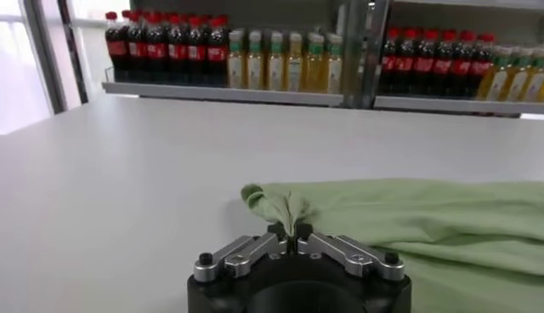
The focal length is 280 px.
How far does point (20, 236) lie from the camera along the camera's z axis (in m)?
0.216

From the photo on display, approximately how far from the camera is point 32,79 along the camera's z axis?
172.0cm

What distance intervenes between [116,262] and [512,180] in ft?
1.472

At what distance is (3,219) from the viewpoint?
232mm

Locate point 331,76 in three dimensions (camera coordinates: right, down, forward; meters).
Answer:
(0.210, -0.309, 1.038)

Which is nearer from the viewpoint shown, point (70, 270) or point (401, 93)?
point (70, 270)

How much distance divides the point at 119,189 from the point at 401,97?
103.9 centimetres

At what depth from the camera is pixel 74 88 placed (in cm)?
173.3

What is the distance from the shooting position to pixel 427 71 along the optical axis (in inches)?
40.85

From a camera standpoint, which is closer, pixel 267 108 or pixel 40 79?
pixel 267 108

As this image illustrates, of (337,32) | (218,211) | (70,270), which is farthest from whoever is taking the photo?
(337,32)

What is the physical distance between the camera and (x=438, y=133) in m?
0.497

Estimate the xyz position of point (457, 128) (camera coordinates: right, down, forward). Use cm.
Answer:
(34.6, -5.7, 52.2)

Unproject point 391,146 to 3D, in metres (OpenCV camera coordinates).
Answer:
(0.180, -0.019, 0.428)

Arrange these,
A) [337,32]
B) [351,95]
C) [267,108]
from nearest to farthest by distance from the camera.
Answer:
[267,108] < [351,95] < [337,32]

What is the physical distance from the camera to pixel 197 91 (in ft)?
3.399

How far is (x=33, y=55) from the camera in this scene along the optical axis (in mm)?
1652

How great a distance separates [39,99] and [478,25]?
252.6cm

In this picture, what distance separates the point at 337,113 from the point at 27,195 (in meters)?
0.490

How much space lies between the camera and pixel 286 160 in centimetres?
36.5

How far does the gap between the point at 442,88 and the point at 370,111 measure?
0.687m

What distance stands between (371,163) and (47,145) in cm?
42.1

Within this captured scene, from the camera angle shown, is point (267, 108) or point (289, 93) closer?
point (267, 108)
